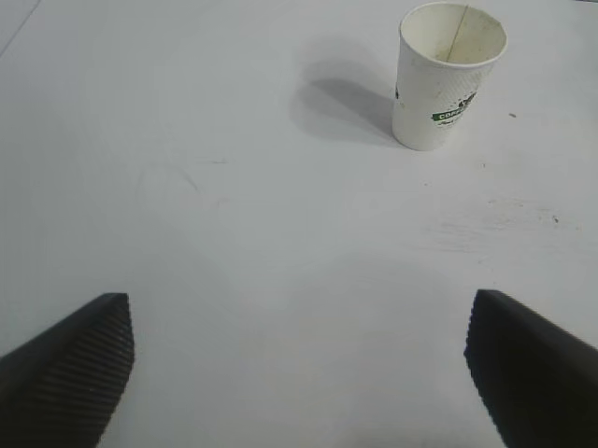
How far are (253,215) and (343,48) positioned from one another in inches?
9.68

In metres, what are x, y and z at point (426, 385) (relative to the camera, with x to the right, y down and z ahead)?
(0.086, 0.123, 0.343)

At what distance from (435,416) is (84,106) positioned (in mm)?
420

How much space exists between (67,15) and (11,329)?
0.376 meters

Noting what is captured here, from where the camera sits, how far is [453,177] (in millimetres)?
453

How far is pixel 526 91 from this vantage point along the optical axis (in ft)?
1.717

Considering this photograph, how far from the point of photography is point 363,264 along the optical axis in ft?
1.299

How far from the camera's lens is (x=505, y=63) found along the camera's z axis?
54.8cm

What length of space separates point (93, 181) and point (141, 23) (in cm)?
22.5

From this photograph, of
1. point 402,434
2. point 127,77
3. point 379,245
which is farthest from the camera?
point 127,77

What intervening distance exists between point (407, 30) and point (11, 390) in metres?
0.400

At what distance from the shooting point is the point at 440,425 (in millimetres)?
328

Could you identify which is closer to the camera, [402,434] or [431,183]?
[402,434]

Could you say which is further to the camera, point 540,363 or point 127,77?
point 127,77

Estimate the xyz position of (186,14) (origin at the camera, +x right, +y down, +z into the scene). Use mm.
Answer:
(-139, -232, 569)

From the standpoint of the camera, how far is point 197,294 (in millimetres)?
376

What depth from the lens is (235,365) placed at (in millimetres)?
346

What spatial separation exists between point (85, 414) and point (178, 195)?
1.115 feet

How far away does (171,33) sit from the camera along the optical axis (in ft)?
1.801

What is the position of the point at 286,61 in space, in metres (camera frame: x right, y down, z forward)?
(-0.020, -0.166, 0.533)

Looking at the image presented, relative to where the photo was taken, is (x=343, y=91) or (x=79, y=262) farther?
(x=343, y=91)

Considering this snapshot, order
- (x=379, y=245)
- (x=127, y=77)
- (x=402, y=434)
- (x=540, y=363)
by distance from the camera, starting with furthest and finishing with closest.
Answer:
(x=127, y=77)
(x=379, y=245)
(x=402, y=434)
(x=540, y=363)

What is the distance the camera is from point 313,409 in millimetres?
331
